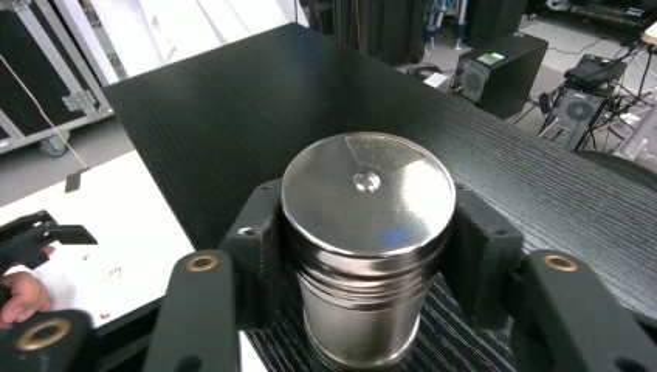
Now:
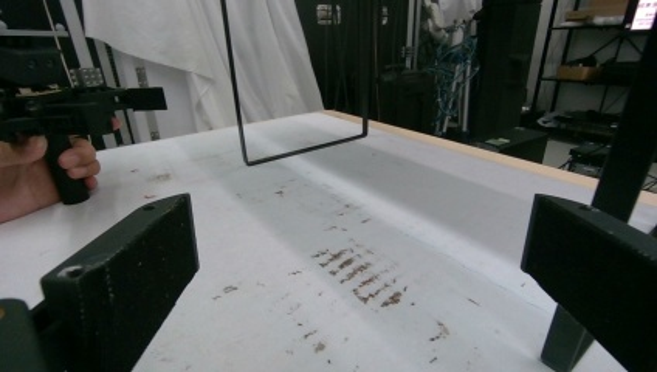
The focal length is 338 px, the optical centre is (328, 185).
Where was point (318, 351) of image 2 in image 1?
out of view
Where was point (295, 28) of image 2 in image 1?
out of view
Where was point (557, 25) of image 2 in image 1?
out of view
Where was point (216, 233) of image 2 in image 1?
out of view
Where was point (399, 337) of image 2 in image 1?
out of view
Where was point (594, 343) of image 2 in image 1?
out of view
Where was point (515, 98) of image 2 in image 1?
out of view
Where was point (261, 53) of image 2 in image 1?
out of view
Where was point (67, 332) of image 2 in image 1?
on the gripper
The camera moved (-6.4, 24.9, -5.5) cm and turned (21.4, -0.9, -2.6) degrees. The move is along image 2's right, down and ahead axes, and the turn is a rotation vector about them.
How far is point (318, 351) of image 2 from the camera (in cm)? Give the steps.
In image 1: out of view, so can't triangulate
Depth ≈ 17.3 cm
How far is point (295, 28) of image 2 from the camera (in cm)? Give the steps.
In image 1: out of view, so can't triangulate
Depth ≈ 189.7 cm
